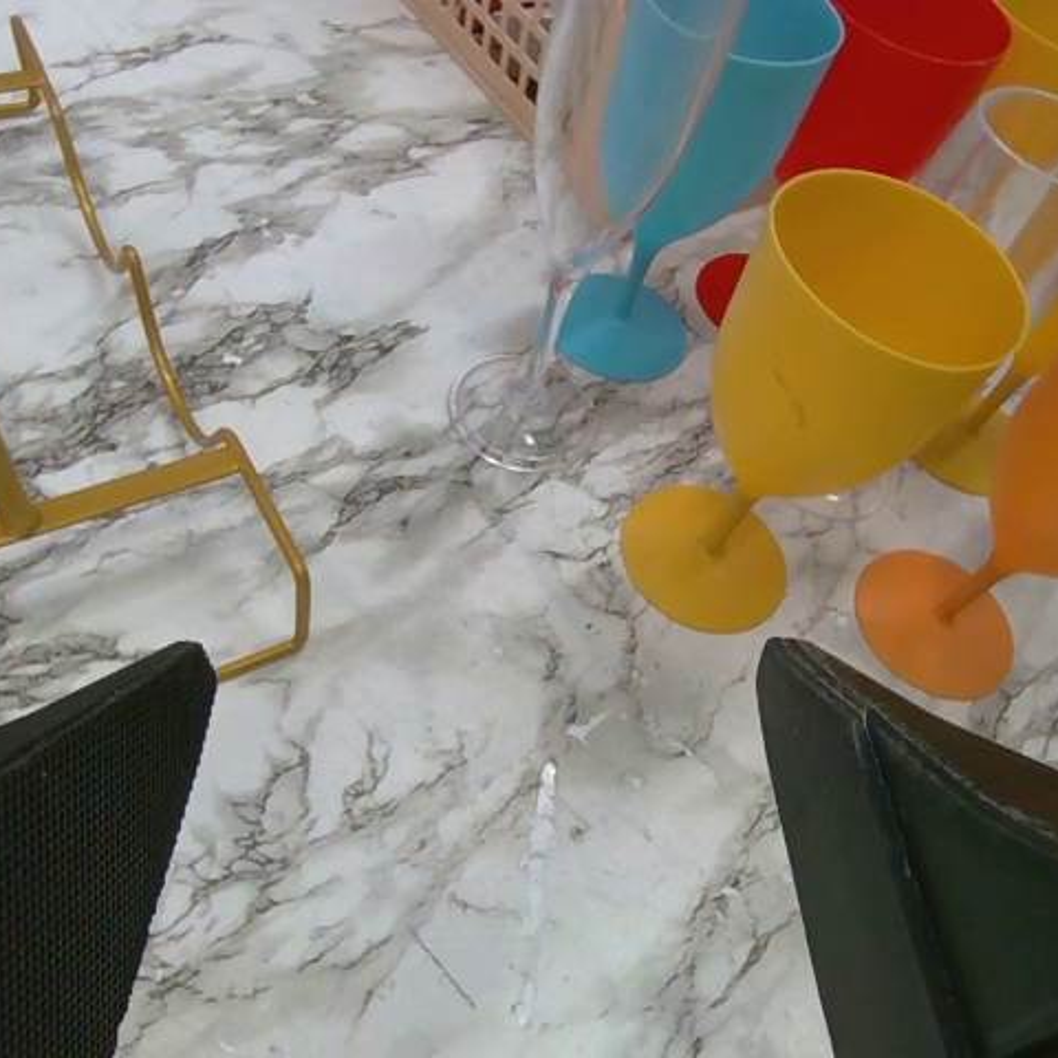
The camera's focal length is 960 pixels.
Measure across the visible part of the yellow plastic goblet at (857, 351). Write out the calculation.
Actual span ≈ 18.2 cm
Edges: (729, 631), (930, 194)
Span in pixels = sqrt((930 - 729)^2 + (631 - 194)^2) = 481 px
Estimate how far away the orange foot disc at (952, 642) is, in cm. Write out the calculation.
Actual span ≈ 7.4 cm
Edges: (868, 565), (1000, 686)
Span in pixels = sqrt((1000 - 868)^2 + (686 - 565)^2) = 179 px
Distance = focal length * actual span / span in pixels = 960 * 7.4 / 179 = 39.7 cm
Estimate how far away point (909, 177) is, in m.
0.413
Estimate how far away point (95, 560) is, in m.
0.357
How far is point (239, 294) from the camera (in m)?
0.446
